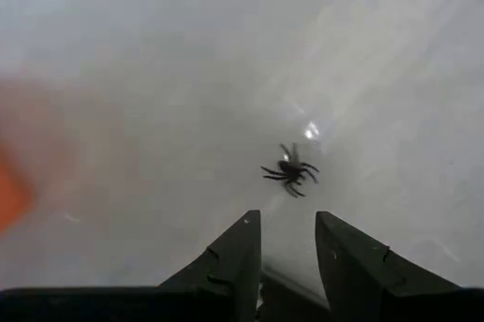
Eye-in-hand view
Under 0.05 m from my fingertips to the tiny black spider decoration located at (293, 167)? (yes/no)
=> No.
